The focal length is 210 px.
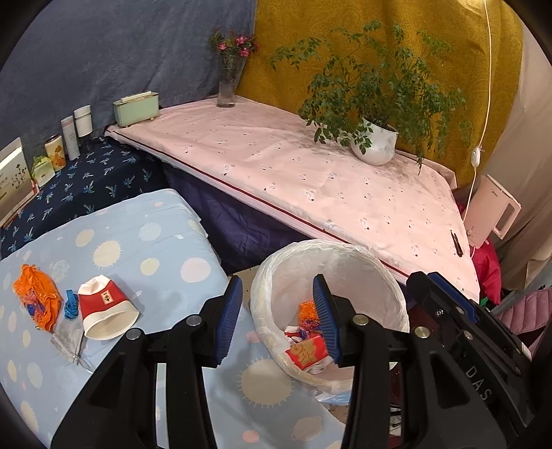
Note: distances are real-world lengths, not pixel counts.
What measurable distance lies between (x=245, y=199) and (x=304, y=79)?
29.80 inches

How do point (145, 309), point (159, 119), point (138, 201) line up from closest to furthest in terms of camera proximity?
1. point (145, 309)
2. point (138, 201)
3. point (159, 119)

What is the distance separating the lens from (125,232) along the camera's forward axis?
12.92 inches

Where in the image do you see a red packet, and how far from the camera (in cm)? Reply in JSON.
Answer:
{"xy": [307, 351], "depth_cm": 35.0}

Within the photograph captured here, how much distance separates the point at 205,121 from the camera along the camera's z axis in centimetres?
72.2

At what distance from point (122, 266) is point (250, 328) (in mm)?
232

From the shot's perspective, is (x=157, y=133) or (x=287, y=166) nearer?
(x=287, y=166)

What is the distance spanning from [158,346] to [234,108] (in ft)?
3.499

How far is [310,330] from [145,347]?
15.58 inches

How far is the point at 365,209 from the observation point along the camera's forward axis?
440 mm

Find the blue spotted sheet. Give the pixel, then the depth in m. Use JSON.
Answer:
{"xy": [152, 242], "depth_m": 0.327}

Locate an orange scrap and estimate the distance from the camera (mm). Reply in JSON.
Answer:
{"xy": [307, 309], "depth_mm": 444}

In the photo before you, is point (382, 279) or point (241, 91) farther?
point (241, 91)

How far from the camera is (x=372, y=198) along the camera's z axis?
48.2 centimetres

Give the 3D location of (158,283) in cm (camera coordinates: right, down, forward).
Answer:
(-17.8, 8.9, 27.6)

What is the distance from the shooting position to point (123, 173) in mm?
570

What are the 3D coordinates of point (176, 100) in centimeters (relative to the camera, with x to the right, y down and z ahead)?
(-53.0, -65.0, 89.1)

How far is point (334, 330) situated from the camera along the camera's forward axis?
0.077m

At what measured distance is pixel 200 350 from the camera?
6.6 cm

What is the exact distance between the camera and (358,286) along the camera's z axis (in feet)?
1.263
